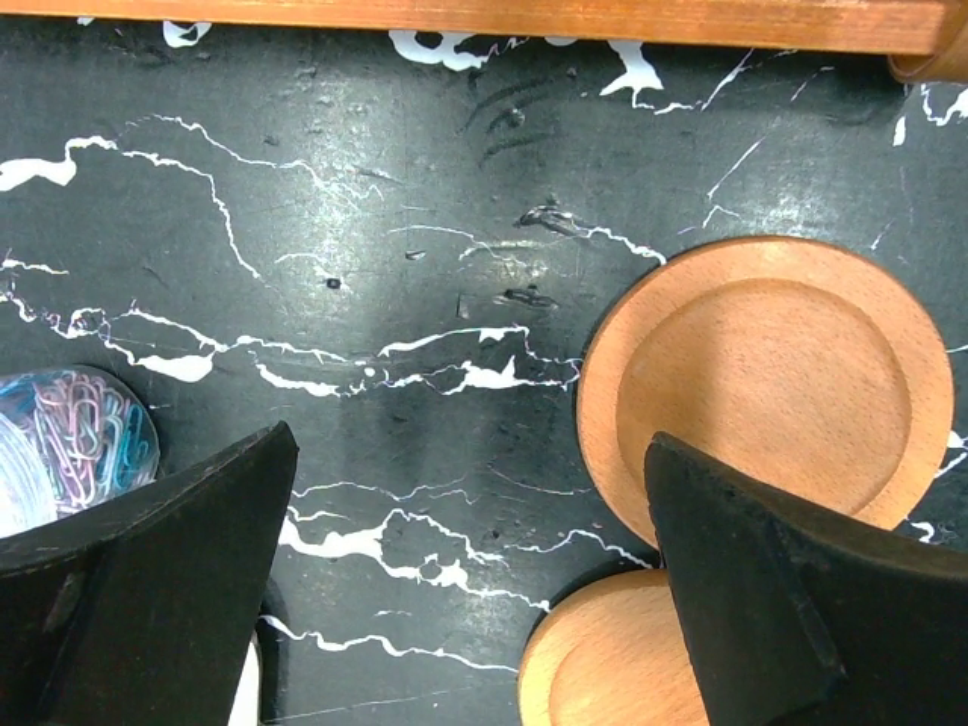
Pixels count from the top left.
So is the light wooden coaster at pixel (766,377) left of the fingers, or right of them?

Right

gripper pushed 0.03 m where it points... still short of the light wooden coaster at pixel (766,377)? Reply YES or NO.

NO

